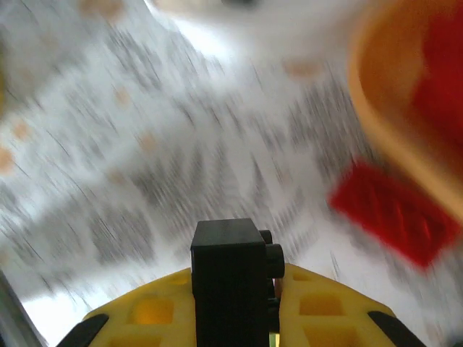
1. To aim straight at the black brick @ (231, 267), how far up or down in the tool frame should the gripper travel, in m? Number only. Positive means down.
-0.019
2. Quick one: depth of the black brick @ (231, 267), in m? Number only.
0.072
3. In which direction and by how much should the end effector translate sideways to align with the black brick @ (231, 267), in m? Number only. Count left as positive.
0.002
